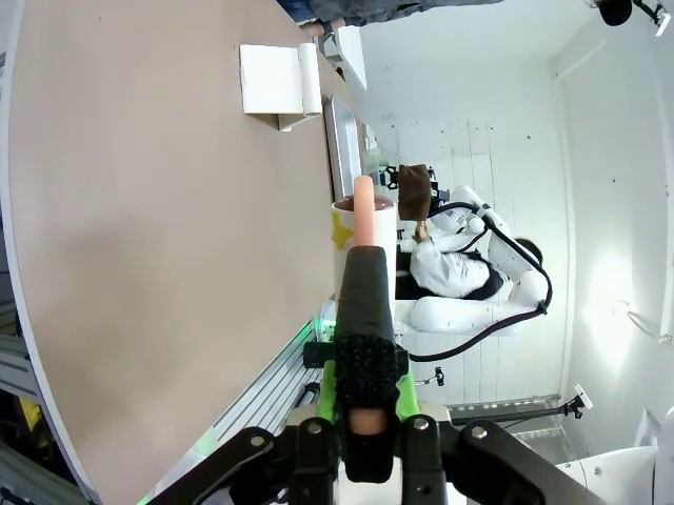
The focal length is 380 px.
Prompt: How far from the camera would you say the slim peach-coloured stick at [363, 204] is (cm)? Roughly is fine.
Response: 21 cm.

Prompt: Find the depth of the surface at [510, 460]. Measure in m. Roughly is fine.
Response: 0.09 m.

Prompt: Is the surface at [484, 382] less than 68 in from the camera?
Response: Nope.

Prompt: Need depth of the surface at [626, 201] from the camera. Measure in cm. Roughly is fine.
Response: 224 cm.

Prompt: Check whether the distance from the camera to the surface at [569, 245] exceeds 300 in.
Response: Nope.

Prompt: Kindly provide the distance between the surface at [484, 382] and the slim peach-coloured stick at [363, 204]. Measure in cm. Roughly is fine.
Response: 432 cm.

